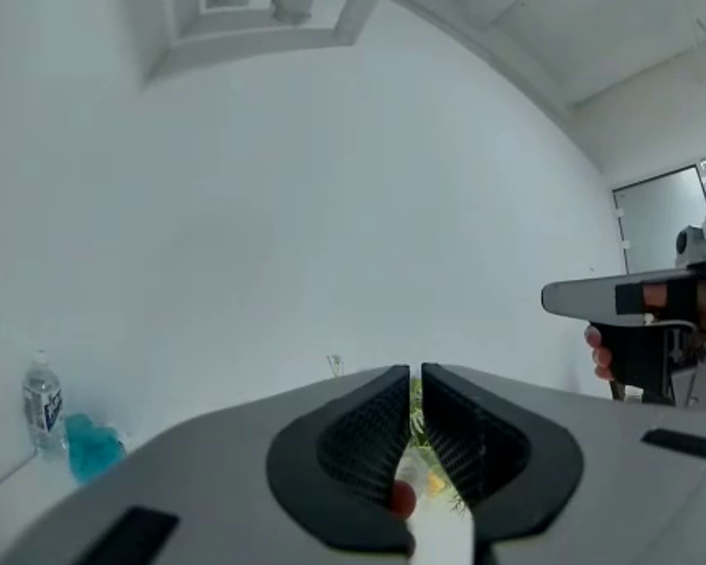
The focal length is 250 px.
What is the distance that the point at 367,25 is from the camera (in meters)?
0.676

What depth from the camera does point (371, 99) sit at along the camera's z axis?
2.189ft

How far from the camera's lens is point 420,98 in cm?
74.1

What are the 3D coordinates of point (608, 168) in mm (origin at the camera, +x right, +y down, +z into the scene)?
(2564, -1078, 1507)

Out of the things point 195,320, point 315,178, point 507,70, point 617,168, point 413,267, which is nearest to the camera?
point 195,320

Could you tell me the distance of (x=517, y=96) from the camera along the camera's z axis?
1.035 meters

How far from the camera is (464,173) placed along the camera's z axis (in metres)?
0.791

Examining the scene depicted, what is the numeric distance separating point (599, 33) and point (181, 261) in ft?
10.397

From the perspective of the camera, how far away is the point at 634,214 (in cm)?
139.4

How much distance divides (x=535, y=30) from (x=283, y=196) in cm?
255.6

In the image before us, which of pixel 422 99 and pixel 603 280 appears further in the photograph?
pixel 422 99

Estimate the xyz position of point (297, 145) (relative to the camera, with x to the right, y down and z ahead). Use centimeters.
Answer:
(-15.8, -34.4, 58.9)

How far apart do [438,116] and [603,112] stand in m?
2.706

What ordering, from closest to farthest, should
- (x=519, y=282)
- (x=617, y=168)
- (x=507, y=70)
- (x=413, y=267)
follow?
(x=413, y=267)
(x=519, y=282)
(x=507, y=70)
(x=617, y=168)

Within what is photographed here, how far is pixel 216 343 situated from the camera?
51.8cm

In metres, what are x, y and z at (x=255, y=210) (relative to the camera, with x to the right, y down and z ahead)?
(-0.227, -0.158, 0.555)

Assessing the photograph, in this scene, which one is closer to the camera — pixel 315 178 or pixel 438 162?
pixel 315 178

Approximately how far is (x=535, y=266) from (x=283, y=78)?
1.207 m

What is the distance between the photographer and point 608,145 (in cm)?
145.7

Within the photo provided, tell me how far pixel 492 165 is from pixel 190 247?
108.8cm

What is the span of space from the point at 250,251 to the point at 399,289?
1.243 feet

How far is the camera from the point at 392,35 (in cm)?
71.7

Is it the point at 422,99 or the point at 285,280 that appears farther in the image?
the point at 422,99
